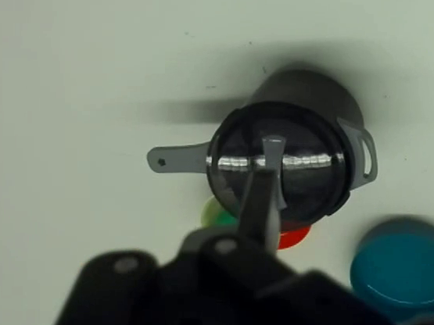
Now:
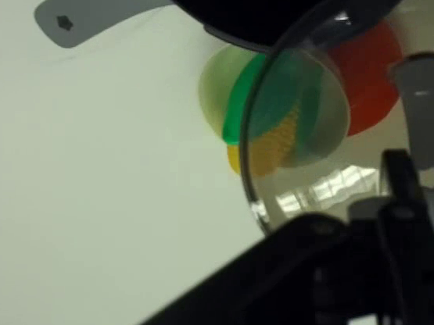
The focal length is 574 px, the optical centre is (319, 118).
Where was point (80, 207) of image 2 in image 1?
[76, 235]
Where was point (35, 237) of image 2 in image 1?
[29, 243]
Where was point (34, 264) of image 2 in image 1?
[15, 261]
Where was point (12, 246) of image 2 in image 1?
[6, 244]
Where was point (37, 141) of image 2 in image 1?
[71, 188]
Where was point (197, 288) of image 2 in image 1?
on the gripper
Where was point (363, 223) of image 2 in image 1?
on the gripper
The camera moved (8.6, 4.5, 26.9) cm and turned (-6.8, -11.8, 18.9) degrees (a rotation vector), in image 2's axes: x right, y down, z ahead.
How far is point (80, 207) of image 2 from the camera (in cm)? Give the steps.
In image 1: (76, 235)
Lens distortion: small
Corrected for the turn = (76, 235) rotated by (6.8, 11.8, -18.9) degrees = (243, 210)
Parallax in x = 243 - 80 = 163 px
Pixels from centre = 243 - 319 = -76 px
Depth = (focal length * move right - pixels from centre * move ahead) / parallax = (574 * 8.6 - (-76) * 26.9) / 163 = (4936.4 - (-2044.4)) / 163 = 6980.8 / 163 = 42.8 cm
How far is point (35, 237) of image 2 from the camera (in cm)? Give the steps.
In image 1: (29, 243)
Lens distortion: small
Corrected for the turn = (29, 243) rotated by (6.8, 11.8, -18.9) degrees = (207, 228)
Parallax in x = 207 - 35 = 172 px
Pixels from centre = 207 - 319 = -112 px
Depth = (focal length * move right - pixels from centre * move ahead) / parallax = (574 * 8.6 - (-112) * 26.9) / 172 = (4936.4 - (-3012.8)) / 172 = 7949.2 / 172 = 46.2 cm
